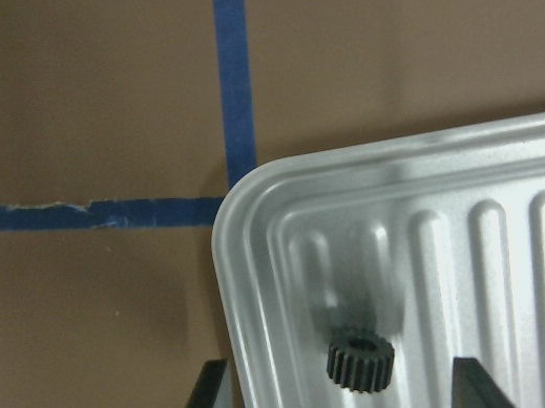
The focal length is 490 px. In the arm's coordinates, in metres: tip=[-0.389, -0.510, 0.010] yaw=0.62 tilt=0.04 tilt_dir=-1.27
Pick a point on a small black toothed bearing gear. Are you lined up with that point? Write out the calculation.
Small black toothed bearing gear: pixel (360, 357)
Going straight down, the gripper lands at: (339, 380)
Gap right in the image ~ 0.006 m
Gap up in the image ~ 0.010 m
Image right, in the arm's axes = (cos(yaw), sin(yaw)) = (cos(0.62), sin(0.62)) = (0.814, 0.581)
Image up, in the arm's axes = (-sin(yaw), cos(yaw)) = (-0.581, 0.814)
Move = gap right * image right + gap up * image up = 0.006 * (0.814, 0.581) + 0.010 * (-0.581, 0.814) = (-0.001, 0.012) m
Goal = tip + move = (-0.389, -0.510) + (-0.001, 0.012) = (-0.390, -0.498) m
Length of the move = sqrt((-0.001)**2 + 0.012**2) = 0.012 m
Lined up (within 0.02 m)? 0.012 < 0.02, so yes
